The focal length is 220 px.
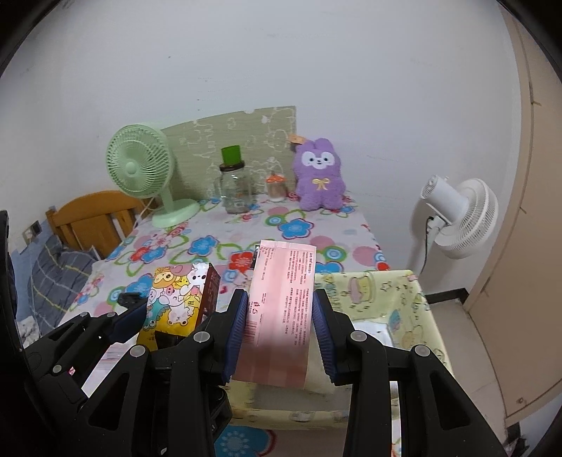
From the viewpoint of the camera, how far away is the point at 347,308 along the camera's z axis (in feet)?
0.814

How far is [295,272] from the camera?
131mm

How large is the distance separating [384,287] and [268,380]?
0.186 m

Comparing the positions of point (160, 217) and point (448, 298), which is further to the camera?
point (448, 298)

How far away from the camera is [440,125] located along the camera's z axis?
51.8 cm

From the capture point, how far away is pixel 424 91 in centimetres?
46.3

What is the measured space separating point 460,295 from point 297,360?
1490 millimetres

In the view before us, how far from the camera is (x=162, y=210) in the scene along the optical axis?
0.650 meters

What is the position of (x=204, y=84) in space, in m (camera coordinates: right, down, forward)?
(-0.231, -0.484, 0.512)

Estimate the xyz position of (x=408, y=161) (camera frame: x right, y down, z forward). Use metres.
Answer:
(0.445, -0.274, 0.614)

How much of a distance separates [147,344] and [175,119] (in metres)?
0.709

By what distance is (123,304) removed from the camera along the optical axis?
0.954 ft

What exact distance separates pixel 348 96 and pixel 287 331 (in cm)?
66.7

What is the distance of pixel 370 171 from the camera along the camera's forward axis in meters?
0.650

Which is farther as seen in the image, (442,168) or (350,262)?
(442,168)

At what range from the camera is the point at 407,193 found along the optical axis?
67.8 cm

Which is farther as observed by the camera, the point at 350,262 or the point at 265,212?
the point at 265,212

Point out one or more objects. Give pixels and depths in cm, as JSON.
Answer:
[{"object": "pink tissue pack", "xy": [283, 309], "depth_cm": 11.4}, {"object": "pale yellow fabric storage box", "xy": [397, 292], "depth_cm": 23.3}, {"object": "white floor fan", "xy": [457, 218], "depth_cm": 50.4}]
